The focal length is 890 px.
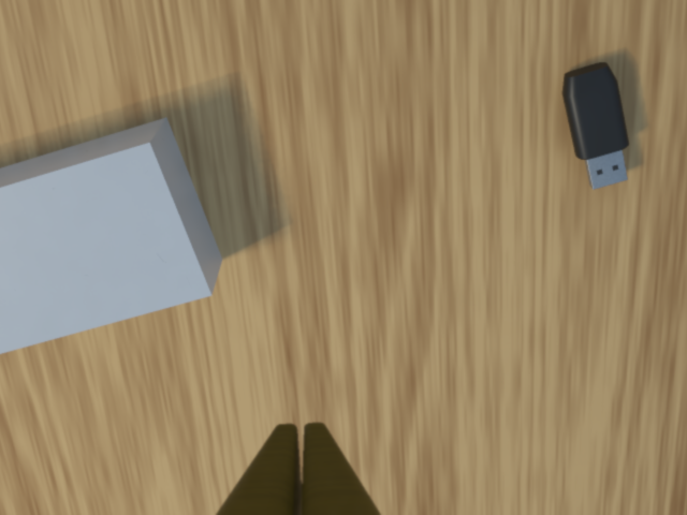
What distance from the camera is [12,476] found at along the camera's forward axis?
363mm

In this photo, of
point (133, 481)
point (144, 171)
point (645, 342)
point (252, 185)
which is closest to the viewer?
point (144, 171)

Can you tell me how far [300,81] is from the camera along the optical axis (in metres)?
0.296

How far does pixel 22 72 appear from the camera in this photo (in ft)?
0.967

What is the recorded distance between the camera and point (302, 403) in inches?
13.70

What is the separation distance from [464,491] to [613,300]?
10.1 centimetres

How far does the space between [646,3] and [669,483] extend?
0.192 meters

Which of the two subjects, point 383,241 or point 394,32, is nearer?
point 394,32

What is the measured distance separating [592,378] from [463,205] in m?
0.088

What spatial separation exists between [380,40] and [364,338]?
111 millimetres

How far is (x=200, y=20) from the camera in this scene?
288 mm

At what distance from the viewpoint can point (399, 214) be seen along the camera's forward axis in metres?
0.315

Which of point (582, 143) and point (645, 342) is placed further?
point (645, 342)

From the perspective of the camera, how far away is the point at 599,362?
0.340 meters

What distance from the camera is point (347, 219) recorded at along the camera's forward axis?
1.037 ft

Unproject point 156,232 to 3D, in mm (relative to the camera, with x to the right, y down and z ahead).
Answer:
(-60, -8, 287)

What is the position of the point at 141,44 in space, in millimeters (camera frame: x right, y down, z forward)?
(-66, -70, 291)
